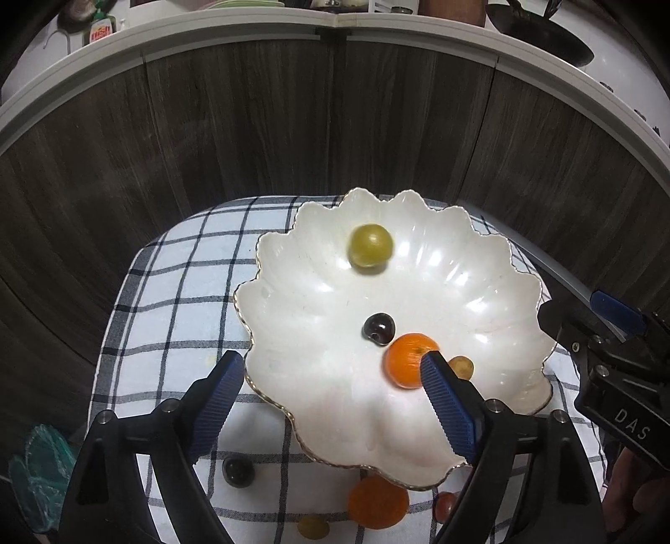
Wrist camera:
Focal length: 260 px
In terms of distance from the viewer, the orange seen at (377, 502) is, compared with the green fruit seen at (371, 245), closer.
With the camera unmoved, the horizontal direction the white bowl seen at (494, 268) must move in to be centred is left.
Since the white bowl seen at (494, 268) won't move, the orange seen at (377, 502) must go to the right in the image to meet it.
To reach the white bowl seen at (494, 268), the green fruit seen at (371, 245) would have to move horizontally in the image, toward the right.
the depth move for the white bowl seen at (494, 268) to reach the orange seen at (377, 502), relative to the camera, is closer
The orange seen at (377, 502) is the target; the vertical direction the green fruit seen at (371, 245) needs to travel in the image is down.
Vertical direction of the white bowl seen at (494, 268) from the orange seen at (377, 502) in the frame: up
